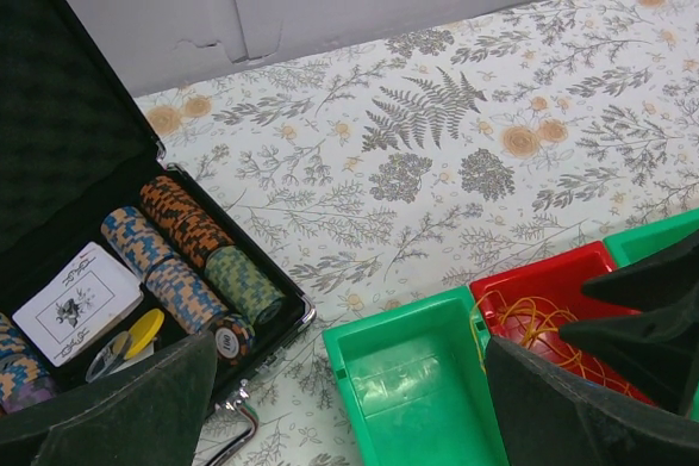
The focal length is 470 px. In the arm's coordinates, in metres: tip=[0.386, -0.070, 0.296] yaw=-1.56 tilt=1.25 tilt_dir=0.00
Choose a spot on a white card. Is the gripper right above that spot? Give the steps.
White card: at (93, 292)
Spot straight below the gripper: (342, 426)
Error right in the picture ≈ -0.220 m
Error up in the picture ≈ 0.107 m
Picture right, in the arm's axes = (cos(yaw), sin(yaw)) = (cos(-1.56), sin(-1.56)) = (0.011, -1.000)
Picture up, in the arm's axes = (-sin(yaw), cos(yaw)) = (1.000, 0.011)
Move = error right × picture right + error up × picture up = -0.220 × (0.011, -1.000) + 0.107 × (1.000, 0.011) = (0.105, 0.221) m
Target = tip + move = (0.386, -0.070) + (0.105, 0.221) = (0.491, 0.151) m
Distance to move = √(0.105² + 0.221²) = 0.245 m
Lined up (within 0.02 m)? 0.245 ≥ 0.02, so no
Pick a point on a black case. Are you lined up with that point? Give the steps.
Black case: at (72, 151)
Spot straight below the gripper: (342, 426)
Error right in the picture ≈ -0.233 m
Error up in the picture ≈ 0.214 m
Picture right, in the arm's axes = (cos(yaw), sin(yaw)) = (cos(-1.56), sin(-1.56)) = (0.011, -1.000)
Picture up, in the arm's axes = (-sin(yaw), cos(yaw)) = (1.000, 0.011)
Move = error right × picture right + error up × picture up = -0.233 × (0.011, -1.000) + 0.214 × (1.000, 0.011) = (0.211, 0.235) m
Target = tip + move = (0.386, -0.070) + (0.211, 0.235) = (0.597, 0.165) m
Distance to move = √(0.211² + 0.235²) = 0.316 m
Lined up (within 0.02 m)? 0.316 ≥ 0.02, so no
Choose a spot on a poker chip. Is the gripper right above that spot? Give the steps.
Poker chip: at (233, 274)
Spot straight below the gripper: (342, 426)
Error right in the picture ≈ -0.094 m
Error up in the picture ≈ 0.119 m
Picture right, in the arm's axes = (cos(yaw), sin(yaw)) = (cos(-1.56), sin(-1.56)) = (0.011, -1.000)
Picture up, in the arm's axes = (-sin(yaw), cos(yaw)) = (1.000, 0.011)
Move = error right × picture right + error up × picture up = -0.094 × (0.011, -1.000) + 0.119 × (1.000, 0.011) = (0.118, 0.095) m
Target = tip + move = (0.386, -0.070) + (0.118, 0.095) = (0.504, 0.025) m
Distance to move = √(0.118² + 0.095²) = 0.151 m
Lined up (within 0.02 m)? 0.151 ≥ 0.02, so no
